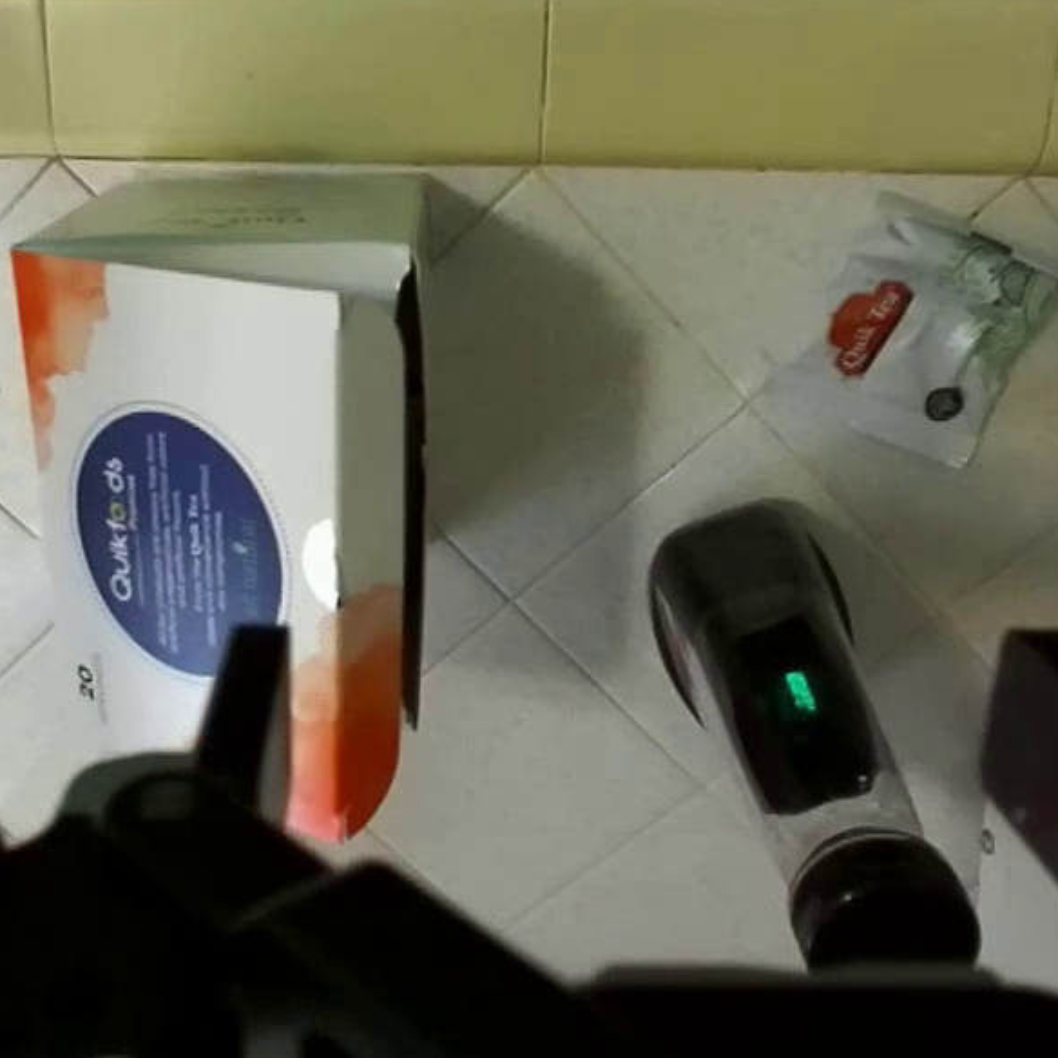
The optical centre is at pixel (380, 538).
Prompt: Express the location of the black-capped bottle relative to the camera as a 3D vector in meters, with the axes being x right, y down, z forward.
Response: 0.118, 0.054, 0.370

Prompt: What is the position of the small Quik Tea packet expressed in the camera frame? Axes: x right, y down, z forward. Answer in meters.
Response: 0.175, -0.066, 0.427

